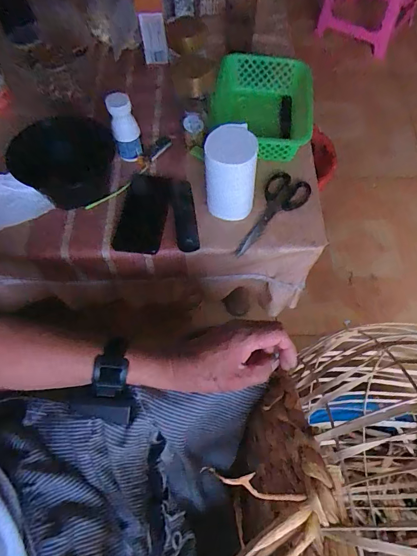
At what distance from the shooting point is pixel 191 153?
2.377ft

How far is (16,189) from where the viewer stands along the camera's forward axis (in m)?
0.656

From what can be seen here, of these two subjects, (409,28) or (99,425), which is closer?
(99,425)

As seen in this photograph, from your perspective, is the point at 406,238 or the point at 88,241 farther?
the point at 406,238

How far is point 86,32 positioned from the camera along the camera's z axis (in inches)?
35.39

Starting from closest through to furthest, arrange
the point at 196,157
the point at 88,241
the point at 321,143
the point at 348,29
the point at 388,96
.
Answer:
1. the point at 88,241
2. the point at 196,157
3. the point at 321,143
4. the point at 388,96
5. the point at 348,29

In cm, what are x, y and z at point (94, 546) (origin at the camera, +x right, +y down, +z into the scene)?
(-12.1, 28.9, 38.0)

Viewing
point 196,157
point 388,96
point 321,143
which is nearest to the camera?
point 196,157

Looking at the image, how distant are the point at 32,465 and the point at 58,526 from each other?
0.231ft

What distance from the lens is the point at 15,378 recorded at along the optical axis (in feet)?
1.304

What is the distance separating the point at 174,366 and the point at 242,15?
75.7 cm

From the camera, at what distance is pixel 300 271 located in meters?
0.649

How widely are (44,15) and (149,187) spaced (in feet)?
1.900

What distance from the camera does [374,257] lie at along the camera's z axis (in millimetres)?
1067

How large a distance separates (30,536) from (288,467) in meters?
0.268

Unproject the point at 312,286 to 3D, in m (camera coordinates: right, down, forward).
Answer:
(0.304, 0.028, 1.027)

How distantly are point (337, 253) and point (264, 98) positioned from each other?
0.484 metres

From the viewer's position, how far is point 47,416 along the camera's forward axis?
448mm

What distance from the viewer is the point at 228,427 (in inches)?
18.49

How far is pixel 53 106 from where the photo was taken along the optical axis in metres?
0.806

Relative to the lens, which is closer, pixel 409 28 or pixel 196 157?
pixel 196 157

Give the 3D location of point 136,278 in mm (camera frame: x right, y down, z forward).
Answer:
(-130, 4, 684)

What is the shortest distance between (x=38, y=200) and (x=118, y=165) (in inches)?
6.02
